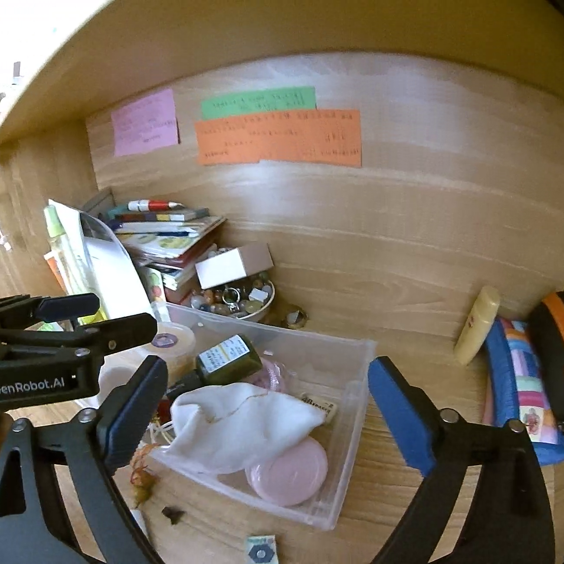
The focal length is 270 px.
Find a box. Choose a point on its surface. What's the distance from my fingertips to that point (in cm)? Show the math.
Where the fingertips would meet: at (268, 362), depth ≈ 12.9 cm
Box: at (250, 259), depth ≈ 31.2 cm
Ahead = object depth - fingertip depth = 31.2 - 12.9 = 18.3 cm
Right of the fingertips ≈ -2.0 cm
Down from the fingertips ≈ -7.0 cm
Total distance = √(ahead² + right² + down²) = √(18.3² + (-2.0)² + (-7.0)²) = 19.7 cm
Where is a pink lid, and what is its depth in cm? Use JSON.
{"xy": [286, 480], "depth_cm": 15.8}
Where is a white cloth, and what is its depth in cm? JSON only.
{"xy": [233, 427], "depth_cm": 15.7}
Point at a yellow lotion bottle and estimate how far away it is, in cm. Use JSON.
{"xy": [479, 322], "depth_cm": 23.2}
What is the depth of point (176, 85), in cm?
26.8
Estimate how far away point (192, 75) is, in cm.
25.4
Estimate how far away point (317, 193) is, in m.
0.292
